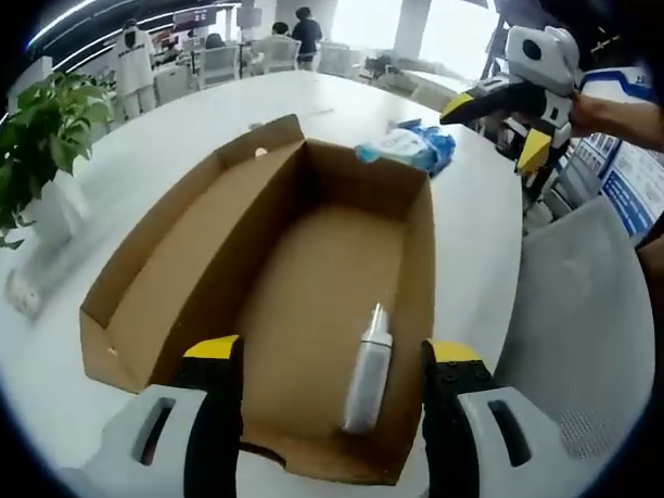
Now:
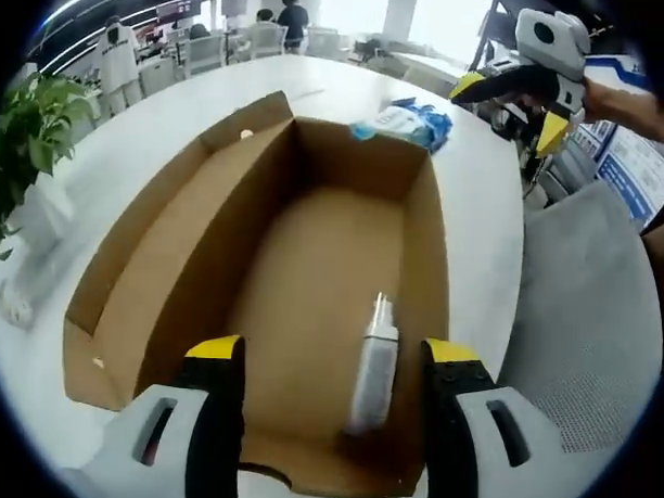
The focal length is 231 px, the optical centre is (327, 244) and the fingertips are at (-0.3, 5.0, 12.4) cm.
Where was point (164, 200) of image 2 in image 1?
[182, 207]
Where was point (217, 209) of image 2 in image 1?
[235, 223]
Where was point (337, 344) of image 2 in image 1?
[337, 346]
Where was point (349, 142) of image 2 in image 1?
[355, 164]
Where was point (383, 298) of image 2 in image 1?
[380, 308]
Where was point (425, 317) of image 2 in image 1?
[415, 327]
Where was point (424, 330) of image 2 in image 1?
[415, 336]
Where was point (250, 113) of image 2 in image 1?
[264, 133]
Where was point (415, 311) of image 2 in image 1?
[407, 321]
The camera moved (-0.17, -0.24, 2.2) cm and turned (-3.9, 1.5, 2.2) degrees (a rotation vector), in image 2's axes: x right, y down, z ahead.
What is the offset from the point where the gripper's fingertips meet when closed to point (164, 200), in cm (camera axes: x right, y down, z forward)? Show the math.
Match in image 1: (182, 207)
Lens distortion: too large to triangulate
Depth ≈ 22.5 cm
Right of the camera ≈ -19.9 cm
Down from the camera ≈ -5.4 cm
Offset = (right, down, depth) - fingertips = (-19.9, -5.4, 22.5) - (-0.3, 5.0, 12.4) = (-19.6, -10.4, 10.1) cm
Would the fingertips close on that exact spot? no
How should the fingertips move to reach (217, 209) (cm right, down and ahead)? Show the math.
Match in image 1: (235, 223)
Lens distortion: small
Without the rotation = (235, 223) rotated by (3.9, -1.5, -2.2) degrees = (226, 210)
Parallax in x = 226 - 217 = 9 px, too small to triangulate
Depth ≈ 14.7 cm
Right of the camera ≈ -7.7 cm
Down from the camera ≈ -2.4 cm
Offset = (right, down, depth) - fingertips = (-7.7, -2.4, 14.7) - (-0.3, 5.0, 12.4) = (-7.4, -7.4, 2.3) cm
Would the fingertips close on that exact spot? no
